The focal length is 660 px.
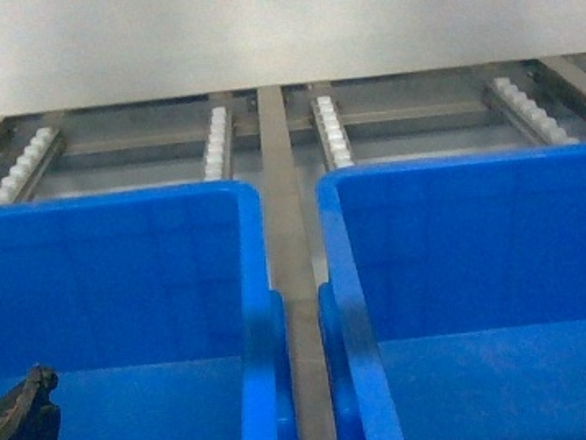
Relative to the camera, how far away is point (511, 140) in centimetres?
103.8

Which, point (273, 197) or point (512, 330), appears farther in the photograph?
point (273, 197)

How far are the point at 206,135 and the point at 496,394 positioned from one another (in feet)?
2.335

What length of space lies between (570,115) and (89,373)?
2.561 ft

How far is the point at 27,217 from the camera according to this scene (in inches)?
17.94

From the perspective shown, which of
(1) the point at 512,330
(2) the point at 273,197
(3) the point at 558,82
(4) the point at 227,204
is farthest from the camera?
(3) the point at 558,82

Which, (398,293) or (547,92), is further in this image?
(547,92)

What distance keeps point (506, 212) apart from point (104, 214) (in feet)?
0.940

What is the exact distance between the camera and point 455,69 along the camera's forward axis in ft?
3.571

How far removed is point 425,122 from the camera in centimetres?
106.4

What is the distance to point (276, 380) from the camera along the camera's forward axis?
1.010 feet

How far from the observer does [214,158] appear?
934 millimetres

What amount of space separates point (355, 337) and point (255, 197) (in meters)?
0.151

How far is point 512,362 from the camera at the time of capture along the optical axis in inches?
20.24

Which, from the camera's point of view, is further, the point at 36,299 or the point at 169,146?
the point at 169,146

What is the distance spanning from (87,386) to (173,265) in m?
0.131

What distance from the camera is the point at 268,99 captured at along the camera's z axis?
102.9 centimetres

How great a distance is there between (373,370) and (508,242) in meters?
0.241

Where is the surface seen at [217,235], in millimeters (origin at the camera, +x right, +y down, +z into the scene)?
(-54, 12, 472)

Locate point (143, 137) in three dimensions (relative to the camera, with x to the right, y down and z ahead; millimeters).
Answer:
(-242, -133, 1072)

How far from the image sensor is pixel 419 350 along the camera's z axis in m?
0.530

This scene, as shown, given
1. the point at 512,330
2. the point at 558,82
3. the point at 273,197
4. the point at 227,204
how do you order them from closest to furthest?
1. the point at 227,204
2. the point at 512,330
3. the point at 273,197
4. the point at 558,82

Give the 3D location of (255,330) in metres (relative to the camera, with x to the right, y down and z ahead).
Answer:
(-0.019, 0.056, 0.329)
